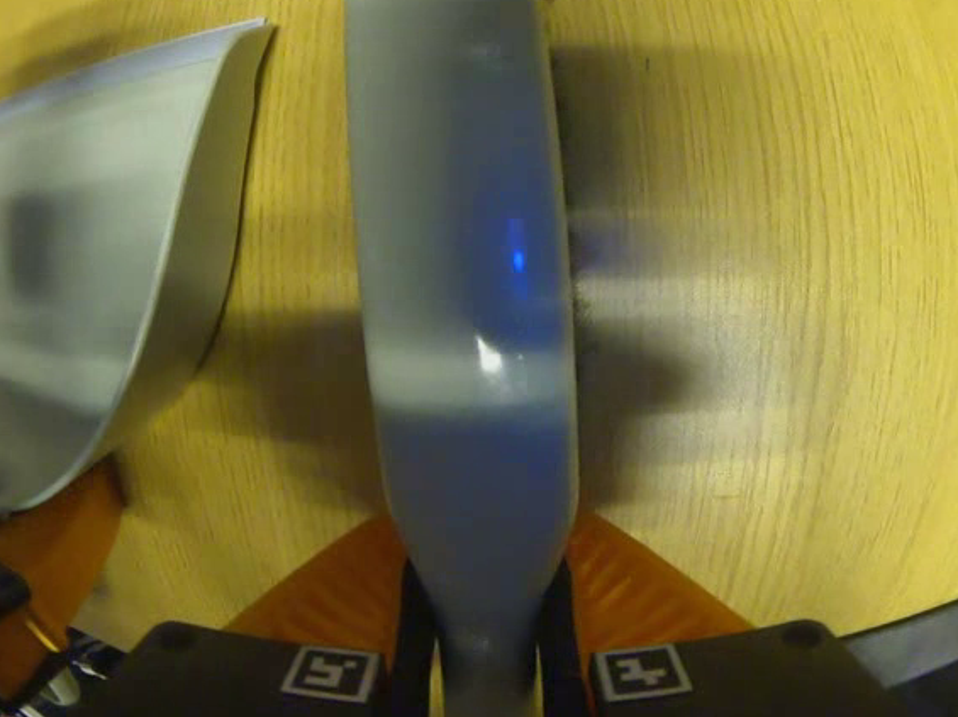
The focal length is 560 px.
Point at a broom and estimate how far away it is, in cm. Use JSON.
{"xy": [460, 236], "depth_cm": 7.8}
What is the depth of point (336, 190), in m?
0.12
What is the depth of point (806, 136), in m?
0.10
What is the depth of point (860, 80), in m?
0.10
